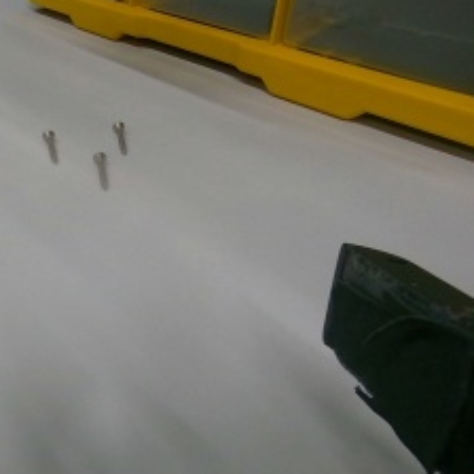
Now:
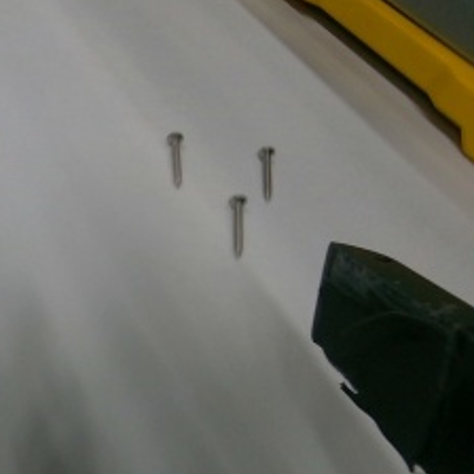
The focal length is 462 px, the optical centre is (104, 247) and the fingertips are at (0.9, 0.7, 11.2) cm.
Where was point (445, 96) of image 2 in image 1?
[242, 61]
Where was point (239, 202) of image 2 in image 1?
[101, 158]
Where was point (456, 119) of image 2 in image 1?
[255, 73]
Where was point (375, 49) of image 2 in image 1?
[190, 50]
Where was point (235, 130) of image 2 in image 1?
[94, 121]
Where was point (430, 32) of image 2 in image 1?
[217, 27]
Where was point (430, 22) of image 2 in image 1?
[211, 19]
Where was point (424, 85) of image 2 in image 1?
[228, 60]
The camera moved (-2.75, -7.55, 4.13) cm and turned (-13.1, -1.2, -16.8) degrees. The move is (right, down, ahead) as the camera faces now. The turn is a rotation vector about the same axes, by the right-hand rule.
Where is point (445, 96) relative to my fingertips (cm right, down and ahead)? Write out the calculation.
Same point in image 1: (242, 61)
Lens distortion: small
Corrected for the turn = (242, 61) rotated by (13.1, 1.2, 16.8) degrees = (341, -18)
Shift in y = -18 - 96 = -114 px
Pixels from centre = -18 - 247 = -265 px
Depth = (focal length * move down - pixels from centre * move ahead) / shift = (462 * (-7.55) - (-265) * 4.13) / (-114) = (-3488.1 - (-1094.45)) / (-114) = -2393.65 / (-114) = 21.0 cm
Right of the camera: about 15.6 cm
Down from the camera: about -7.0 cm
From the fingertips = (right, down, depth) - fingertips = (15.6, -7.0, 21.0) - (0.9, 0.7, 11.2) = (14.7, -7.7, 9.8) cm
Between the fingers? no
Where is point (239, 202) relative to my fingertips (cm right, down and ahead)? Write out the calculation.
Same point in image 1: (101, 158)
Lens distortion: small
Corrected for the turn = (101, 158) rotated by (13.1, 1.2, 16.8) degrees = (155, 47)
Shift in y = 47 - 202 = -155 px
Pixels from centre = 47 - 247 = -200 px
Depth = (focal length * move down - pixels from centre * move ahead) / shift = (462 * (-7.55) - (-200) * 4.13) / (-155) = (-3488.1 - (-826)) / (-155) = -2662.1 / (-155) = 17.2 cm
Right of the camera = (x - centre x) * depth / focal length = (239 - 104) * 17.2 / 462 = 5.0 cm
Down from the camera = (y - centre y) * depth / focal length = (202 - 247) * 17.2 / 462 = -1.7 cm
From the fingertips = (right, down, depth) - fingertips = (5.0, -1.7, 17.2) - (0.9, 0.7, 11.2) = (4.1, -2.4, 6.0) cm
Between the fingers? no
